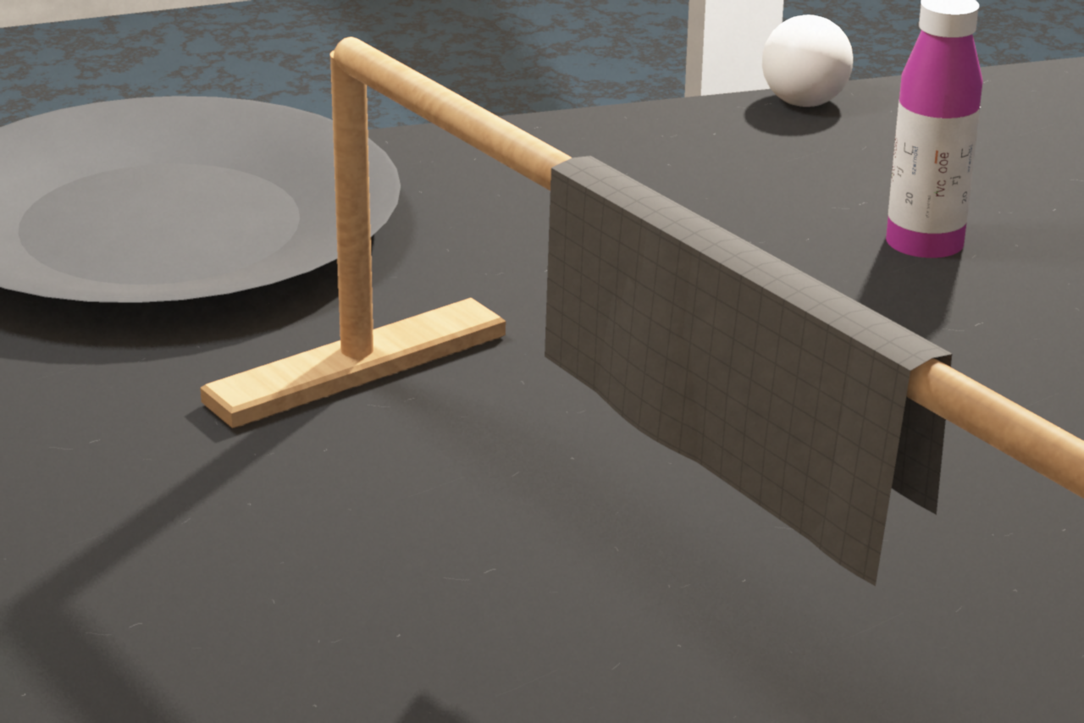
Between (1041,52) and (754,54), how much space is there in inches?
54.26

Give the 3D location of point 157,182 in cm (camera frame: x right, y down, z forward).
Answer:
(-22.2, -10.4, 131.5)

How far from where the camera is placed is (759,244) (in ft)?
4.146

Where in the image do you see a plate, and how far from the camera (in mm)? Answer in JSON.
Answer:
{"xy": [171, 198], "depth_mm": 1297}

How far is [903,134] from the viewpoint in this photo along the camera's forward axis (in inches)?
48.39

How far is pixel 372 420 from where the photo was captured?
1.091 meters

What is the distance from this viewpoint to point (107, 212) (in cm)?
128.0

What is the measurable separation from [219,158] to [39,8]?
2658 mm

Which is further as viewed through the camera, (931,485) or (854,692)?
(854,692)

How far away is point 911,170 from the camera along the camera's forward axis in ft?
4.042

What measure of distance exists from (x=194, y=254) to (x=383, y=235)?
0.106 metres

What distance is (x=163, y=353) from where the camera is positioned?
1146 millimetres

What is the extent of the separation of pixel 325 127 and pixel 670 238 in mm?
514

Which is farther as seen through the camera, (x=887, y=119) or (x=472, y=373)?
(x=887, y=119)

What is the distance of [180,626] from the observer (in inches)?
37.14

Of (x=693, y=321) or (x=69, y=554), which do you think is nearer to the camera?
(x=693, y=321)

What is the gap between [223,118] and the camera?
136.4cm

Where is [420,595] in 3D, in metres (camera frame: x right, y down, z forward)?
(-0.052, 0.099, 0.965)
